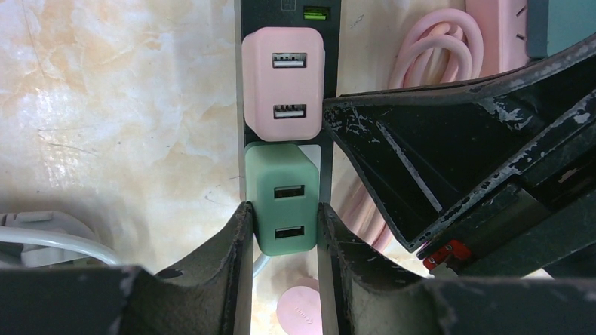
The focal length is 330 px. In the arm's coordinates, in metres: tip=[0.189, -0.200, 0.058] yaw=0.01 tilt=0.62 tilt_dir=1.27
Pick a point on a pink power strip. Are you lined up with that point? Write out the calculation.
Pink power strip: at (496, 3)
Spot straight below the gripper: (287, 209)
Gap right in the picture ≈ 0.124 m
Gap up in the picture ≈ 0.098 m
Picture right, in the arm's axes = (cos(yaw), sin(yaw)) = (cos(0.01), sin(0.01)) = (1.000, 0.010)
Picture up, in the arm's axes = (-sin(yaw), cos(yaw)) = (-0.010, 1.000)
Move = gap right × picture right + gap up × picture up = 0.124 × (1.000, 0.010) + 0.098 × (-0.010, 1.000) = (0.123, 0.099) m
Target = tip + move = (0.189, -0.200) + (0.123, 0.099) = (0.312, -0.101) m
Length of the move = √(0.123² + 0.099²) = 0.158 m
Lined up (within 0.02 m)? 0.158 ≥ 0.02, so no
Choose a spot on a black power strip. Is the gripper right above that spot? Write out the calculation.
Black power strip: at (269, 5)
Spot straight below the gripper: (287, 209)
Gap right in the picture ≈ -0.003 m
Gap up in the picture ≈ 0.089 m
Picture right, in the arm's axes = (cos(yaw), sin(yaw)) = (cos(0.01), sin(0.01)) = (1.000, 0.010)
Picture up, in the arm's axes = (-sin(yaw), cos(yaw)) = (-0.010, 1.000)
Move = gap right × picture right + gap up × picture up = -0.003 × (1.000, 0.010) + 0.089 × (-0.010, 1.000) = (-0.004, 0.089) m
Target = tip + move = (0.189, -0.200) + (-0.004, 0.089) = (0.185, -0.111) m
Length of the move = √((-0.004)² + 0.089²) = 0.089 m
Lined up (within 0.02 m)? 0.089 ≥ 0.02, so no
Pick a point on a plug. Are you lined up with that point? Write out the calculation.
Plug: at (283, 50)
Spot straight below the gripper: (287, 209)
Gap right in the picture ≈ -0.005 m
Gap up in the picture ≈ 0.067 m
Picture right, in the arm's axes = (cos(yaw), sin(yaw)) = (cos(0.01), sin(0.01)) = (1.000, 0.010)
Picture up, in the arm's axes = (-sin(yaw), cos(yaw)) = (-0.010, 1.000)
Move = gap right × picture right + gap up × picture up = -0.005 × (1.000, 0.010) + 0.067 × (-0.010, 1.000) = (-0.006, 0.067) m
Target = tip + move = (0.189, -0.200) + (-0.006, 0.067) = (0.183, -0.133) m
Length of the move = √((-0.006)² + 0.067²) = 0.067 m
Lined up (within 0.02 m)? 0.067 ≥ 0.02, so no
